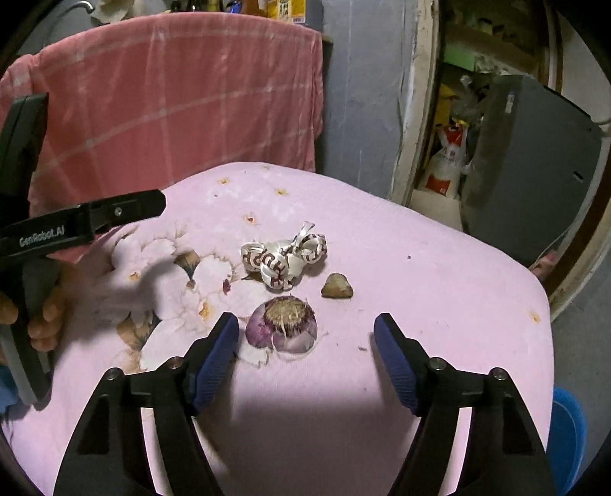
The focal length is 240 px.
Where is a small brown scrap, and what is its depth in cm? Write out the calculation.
Position in the image: (337, 287)
Endpoints: (323, 286), (351, 286)
Apparent span = 351 - 323 = 28 px
Real span ≈ 1.8 cm
Depth = focal length × real span / apparent span = 240 × 1.8 / 28 = 15.4 cm
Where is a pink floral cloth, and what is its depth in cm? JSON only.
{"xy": [439, 289], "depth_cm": 15.0}
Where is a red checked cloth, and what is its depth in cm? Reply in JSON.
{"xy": [171, 99], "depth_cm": 21.3}
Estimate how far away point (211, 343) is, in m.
0.086
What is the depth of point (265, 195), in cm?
22.9
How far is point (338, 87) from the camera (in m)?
0.493
